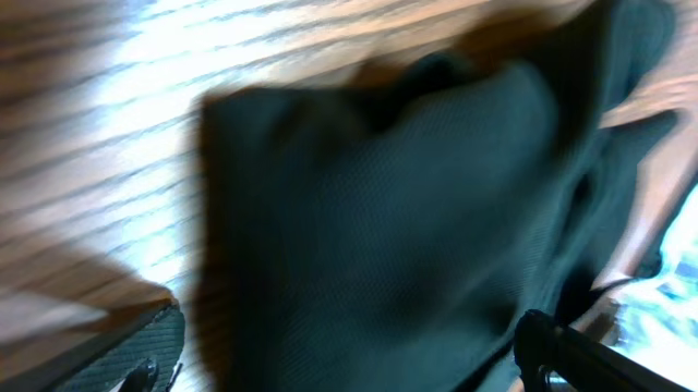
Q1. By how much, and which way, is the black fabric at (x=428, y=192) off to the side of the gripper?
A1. right: 1.0 in

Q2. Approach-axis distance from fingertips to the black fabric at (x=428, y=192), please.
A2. 1.0 in

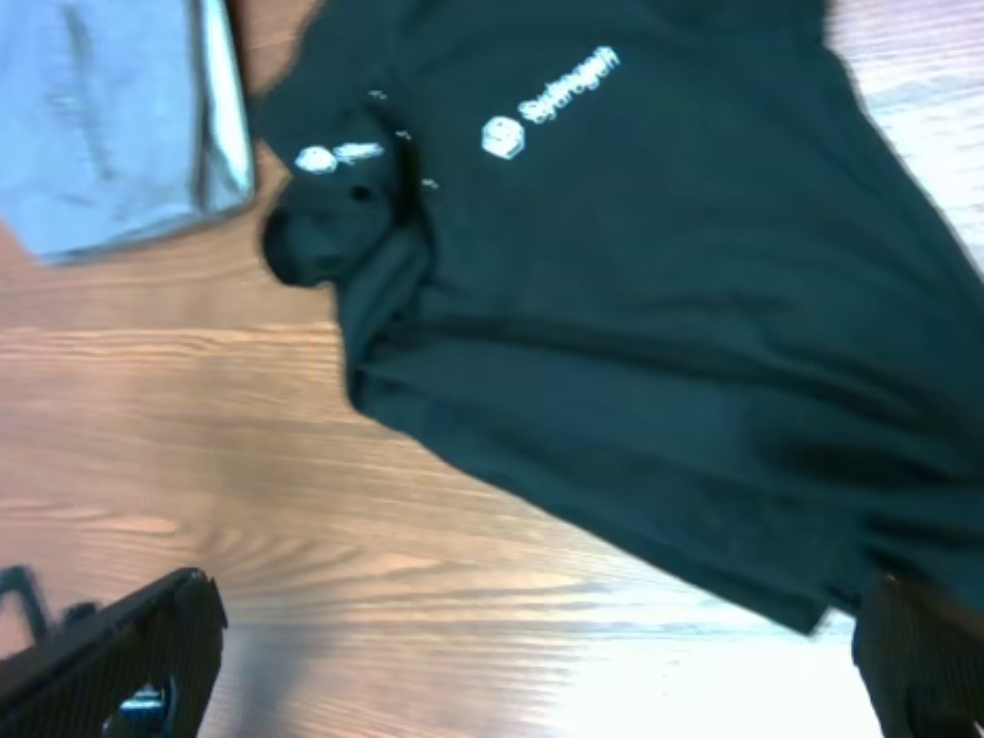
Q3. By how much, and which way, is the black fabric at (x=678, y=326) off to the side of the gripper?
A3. right: 3.1 in

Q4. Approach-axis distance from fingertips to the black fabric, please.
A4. 11.6 in

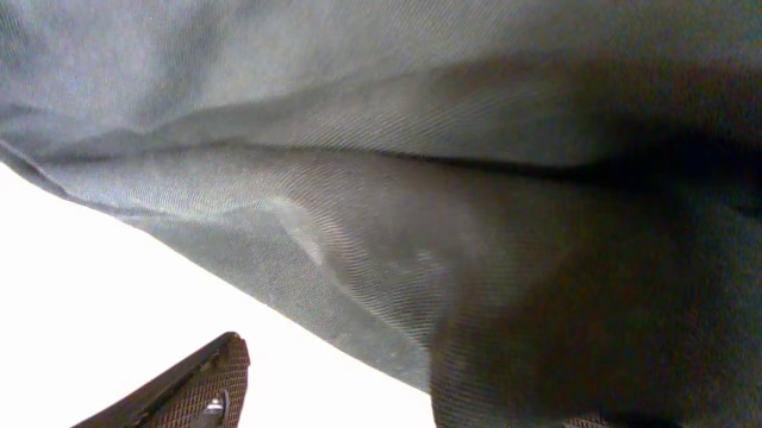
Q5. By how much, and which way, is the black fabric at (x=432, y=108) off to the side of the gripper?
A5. right: 0.6 in

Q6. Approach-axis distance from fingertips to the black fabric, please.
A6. 1.2 in

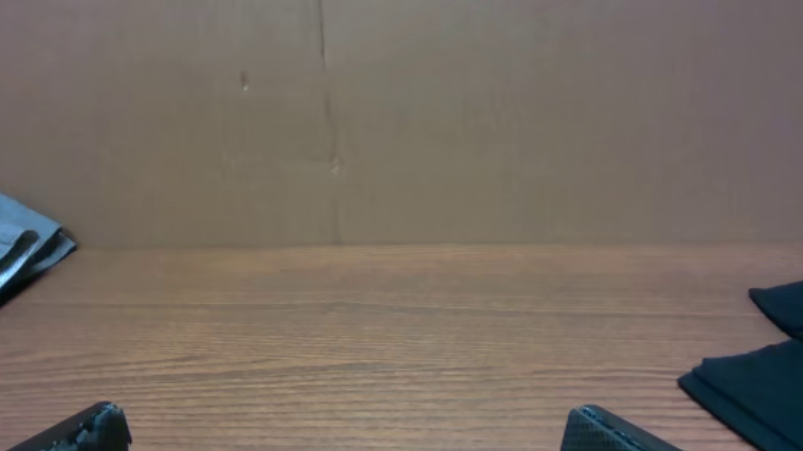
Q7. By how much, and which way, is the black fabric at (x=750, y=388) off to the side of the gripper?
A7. right: 11.6 in

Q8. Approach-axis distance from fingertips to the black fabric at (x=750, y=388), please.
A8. 7.8 in

